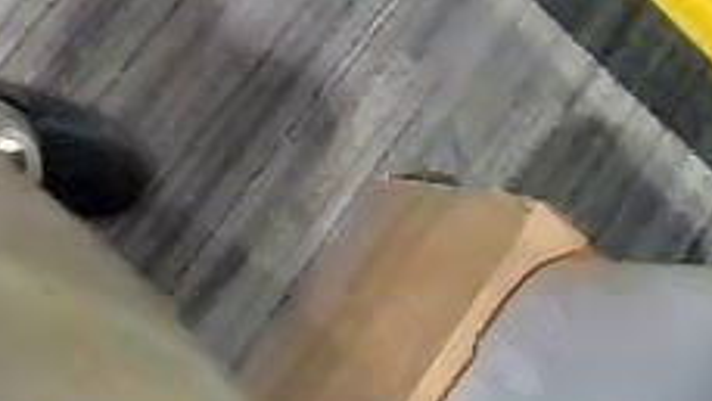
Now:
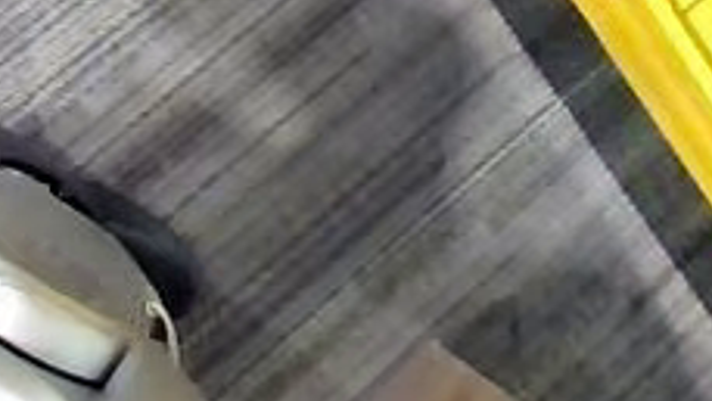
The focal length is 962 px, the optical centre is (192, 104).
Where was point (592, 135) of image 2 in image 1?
out of view
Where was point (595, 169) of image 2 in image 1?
out of view
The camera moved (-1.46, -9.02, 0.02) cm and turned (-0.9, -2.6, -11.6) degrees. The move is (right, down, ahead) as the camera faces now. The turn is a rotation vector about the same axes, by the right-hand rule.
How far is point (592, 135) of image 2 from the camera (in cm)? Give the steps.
In image 1: out of view, so can't triangulate
Depth ~ 64.7 cm
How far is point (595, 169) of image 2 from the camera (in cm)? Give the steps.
In image 1: out of view, so can't triangulate
Depth ~ 64.6 cm
